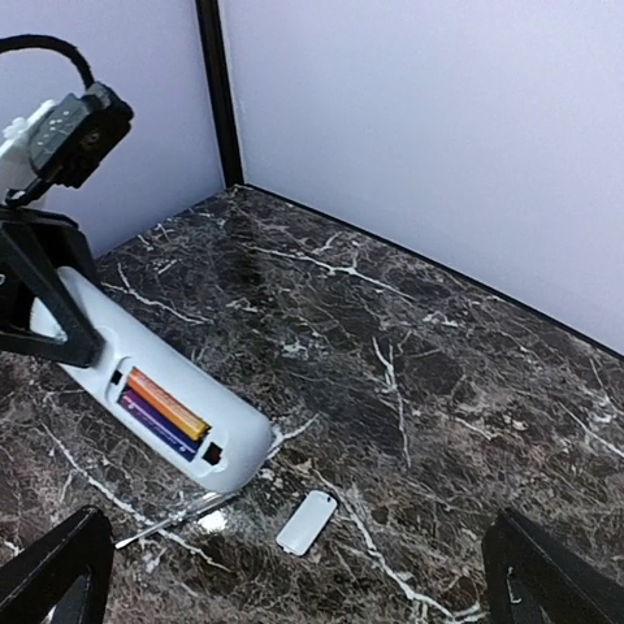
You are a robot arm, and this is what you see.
Determine whether the small white plastic cover at x=317, y=507 is down or up from the orange battery in the image.
Answer: Down.
In which horizontal direction in the image should the gripper be moved to increase its clearance from the orange battery?
Answer: Right.
Where the orange battery is the reference, is the small white plastic cover at x=317, y=507 right or left of it in the photo?
Answer: Right.
Depth check: is the small white plastic cover at x=317, y=507 closer to or farther from the camera than the orange battery is? Answer closer or farther.
Answer: Farther.
